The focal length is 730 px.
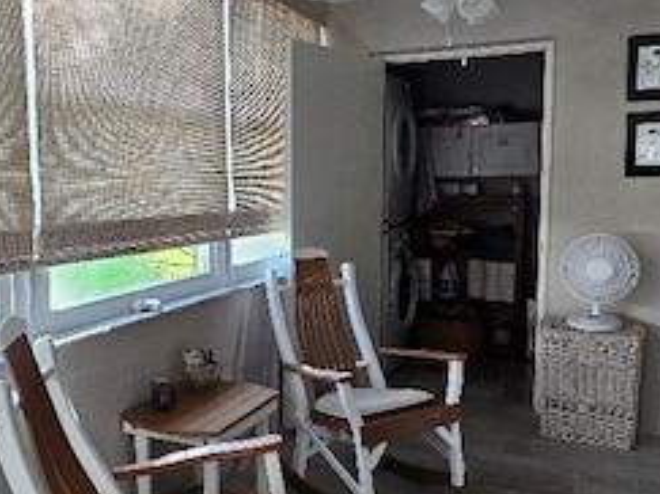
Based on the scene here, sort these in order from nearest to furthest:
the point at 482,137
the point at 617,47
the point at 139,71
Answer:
the point at 139,71, the point at 617,47, the point at 482,137

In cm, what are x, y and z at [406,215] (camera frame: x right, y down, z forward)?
(49, -22, 527)

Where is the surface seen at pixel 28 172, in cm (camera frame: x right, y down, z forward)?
(-86, -21, 196)

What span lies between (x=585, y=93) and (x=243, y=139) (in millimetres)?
1798

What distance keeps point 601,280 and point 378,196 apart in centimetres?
121

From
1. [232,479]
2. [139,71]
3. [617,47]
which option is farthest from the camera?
[617,47]

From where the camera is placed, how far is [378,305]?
4.20m

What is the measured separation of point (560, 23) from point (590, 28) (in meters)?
0.14

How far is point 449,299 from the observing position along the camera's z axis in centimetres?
541

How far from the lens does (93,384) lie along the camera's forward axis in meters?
2.29

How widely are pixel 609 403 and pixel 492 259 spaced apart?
1.83 m

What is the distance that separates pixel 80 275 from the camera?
2361 mm

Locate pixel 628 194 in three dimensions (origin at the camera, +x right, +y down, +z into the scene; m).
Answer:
(1.44, -0.26, 3.88)

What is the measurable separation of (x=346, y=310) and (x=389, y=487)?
81 centimetres

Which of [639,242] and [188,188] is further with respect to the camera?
[639,242]

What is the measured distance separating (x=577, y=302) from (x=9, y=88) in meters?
3.08

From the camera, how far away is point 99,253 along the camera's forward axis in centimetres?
227

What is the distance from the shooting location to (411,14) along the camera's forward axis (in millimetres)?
4111

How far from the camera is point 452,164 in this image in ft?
17.7

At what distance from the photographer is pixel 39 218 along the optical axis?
2.00 m

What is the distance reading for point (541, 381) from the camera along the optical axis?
151 inches

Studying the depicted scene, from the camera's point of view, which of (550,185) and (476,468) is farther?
(550,185)

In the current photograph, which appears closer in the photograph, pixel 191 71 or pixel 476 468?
pixel 191 71
